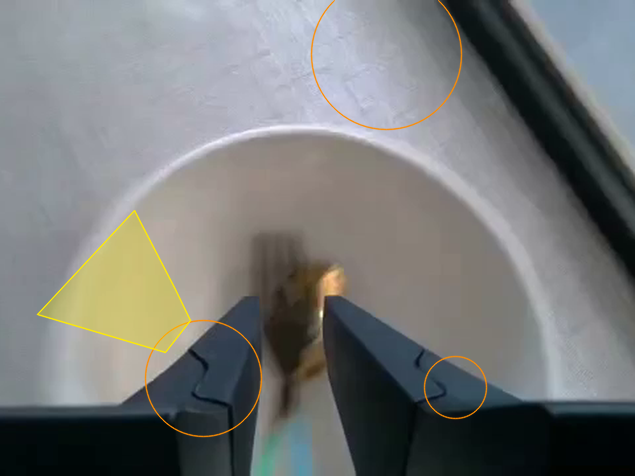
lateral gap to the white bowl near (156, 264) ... 4 cm left
